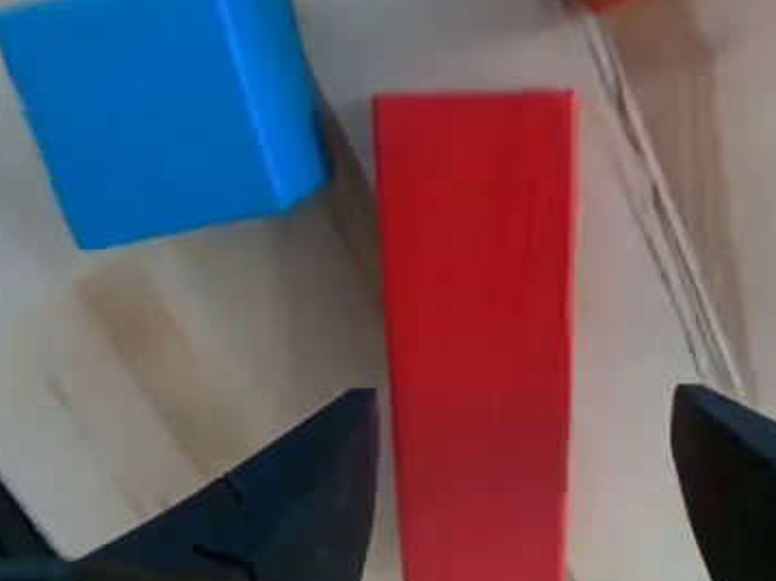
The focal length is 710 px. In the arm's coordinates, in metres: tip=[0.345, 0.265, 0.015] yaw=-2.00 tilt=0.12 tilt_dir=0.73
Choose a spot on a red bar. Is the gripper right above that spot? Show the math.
Red bar: at (475, 337)
Where the gripper would land: (533, 407)
Error right in the image ≈ -0.009 m
Error up in the image ≈ 0.012 m
Image right, in the arm's axes = (cos(yaw), sin(yaw)) = (cos(-2.00), sin(-2.00)) = (-0.416, -0.909)
Image up, in the arm's axes = (-sin(yaw), cos(yaw)) = (0.909, -0.416)
Move = error right · image right + error up · image up = -0.009 · (-0.416, -0.909) + 0.012 · (0.909, -0.416) = (0.015, 0.003) m
Goal = tip + move = (0.345, 0.265) + (0.015, 0.003) = (0.360, 0.268) m
Distance to move = √(0.015² + 0.003²) = 0.015 m
Lined up (within 0.02 m)? 0.015 < 0.02, so yes
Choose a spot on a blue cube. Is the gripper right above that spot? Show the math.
Blue cube: at (159, 98)
Where the gripper would land: (533, 407)
Error right in the image ≈ -0.046 m
Error up in the image ≈ 0.048 m
Image right, in the arm's axes = (cos(yaw), sin(yaw)) = (cos(-2.00), sin(-2.00)) = (-0.416, -0.909)
Image up, in the arm's axes = (-sin(yaw), cos(yaw)) = (0.909, -0.416)
Move = error right · image right + error up · image up = -0.046 · (-0.416, -0.909) + 0.048 · (0.909, -0.416) = (0.063, 0.022) m
Goal = tip + move = (0.345, 0.265) + (0.063, 0.022) = (0.408, 0.287) m
Distance to move = √(0.063² + 0.022²) = 0.067 m
Lined up (within 0.02 m)? 0.067 ≥ 0.02, so no
